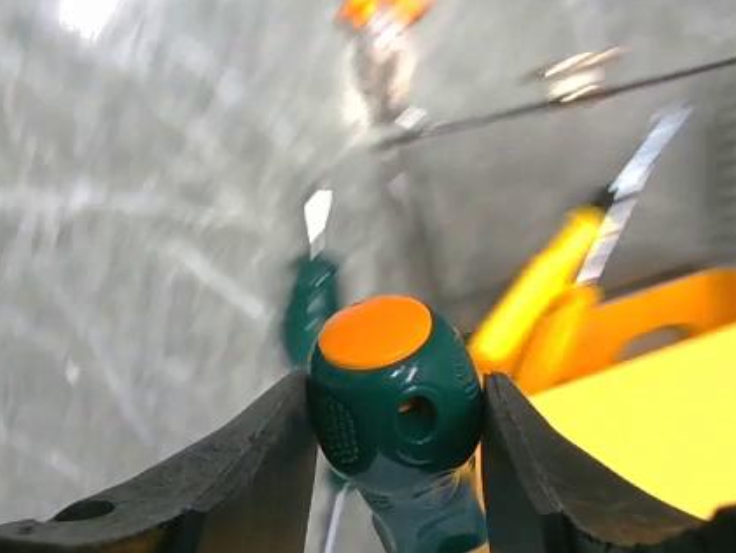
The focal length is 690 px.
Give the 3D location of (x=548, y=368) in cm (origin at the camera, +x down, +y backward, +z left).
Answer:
(4.1, -30.3, -8.1)

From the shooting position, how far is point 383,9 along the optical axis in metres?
0.35

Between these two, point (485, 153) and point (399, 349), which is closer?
point (399, 349)

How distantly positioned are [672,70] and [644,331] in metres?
0.17

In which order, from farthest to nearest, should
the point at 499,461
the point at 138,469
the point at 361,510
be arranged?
the point at 361,510 > the point at 138,469 > the point at 499,461

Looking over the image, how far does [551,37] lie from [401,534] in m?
0.31

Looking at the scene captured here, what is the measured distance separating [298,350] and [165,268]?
0.08 meters

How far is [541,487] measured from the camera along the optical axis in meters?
0.08

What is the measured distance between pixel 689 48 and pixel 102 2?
12.68 inches

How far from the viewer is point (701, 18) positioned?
1.300ft

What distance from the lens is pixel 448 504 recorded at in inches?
6.09

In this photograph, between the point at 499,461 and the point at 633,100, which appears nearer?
the point at 499,461

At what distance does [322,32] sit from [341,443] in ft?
0.90

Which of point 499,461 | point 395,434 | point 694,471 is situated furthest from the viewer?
point 694,471

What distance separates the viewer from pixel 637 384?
257 mm

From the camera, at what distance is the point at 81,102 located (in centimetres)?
34.3

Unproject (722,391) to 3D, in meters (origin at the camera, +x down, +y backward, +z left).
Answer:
(0.046, -0.266, -0.144)

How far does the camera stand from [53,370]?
1.178 ft

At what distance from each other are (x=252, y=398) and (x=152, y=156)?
0.14 meters

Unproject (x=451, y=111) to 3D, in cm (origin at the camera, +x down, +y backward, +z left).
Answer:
(-9.0, -37.7, -4.6)

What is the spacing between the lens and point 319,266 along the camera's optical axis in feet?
1.16

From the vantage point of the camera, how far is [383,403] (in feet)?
0.41

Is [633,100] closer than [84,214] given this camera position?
No
